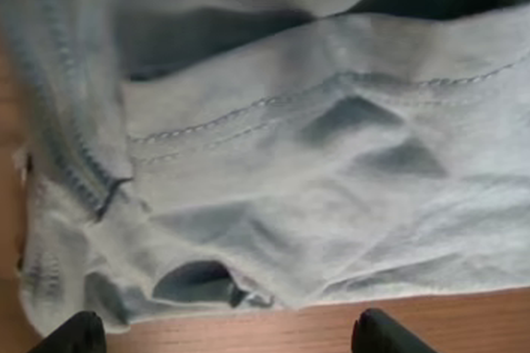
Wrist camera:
The straight-line distance between the gripper tips and the garment at [365, 84] is 8.8 cm.
